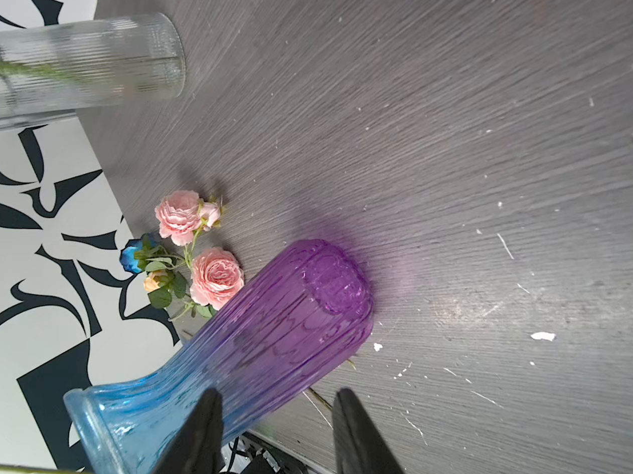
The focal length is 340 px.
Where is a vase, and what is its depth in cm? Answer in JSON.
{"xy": [239, 349], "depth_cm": 23.5}
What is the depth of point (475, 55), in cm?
18.4
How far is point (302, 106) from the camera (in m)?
0.28
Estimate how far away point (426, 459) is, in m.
0.32
